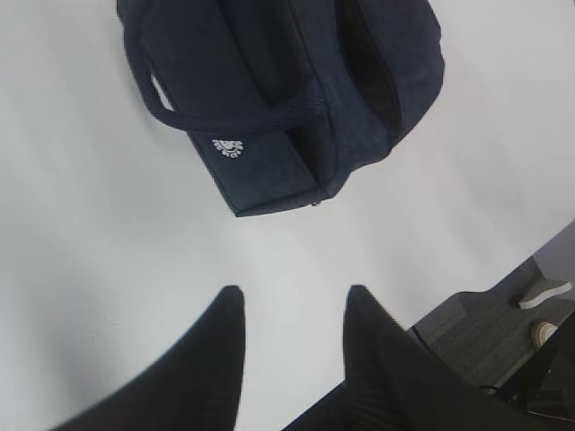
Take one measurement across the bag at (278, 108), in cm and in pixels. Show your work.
Real span ≈ 17.1 cm
Edge pixels: (147, 108), (428, 108)
Span in the image = 428 - 147 = 281 px
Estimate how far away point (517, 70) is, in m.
0.559
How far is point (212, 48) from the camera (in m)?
0.258
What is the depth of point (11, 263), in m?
0.299
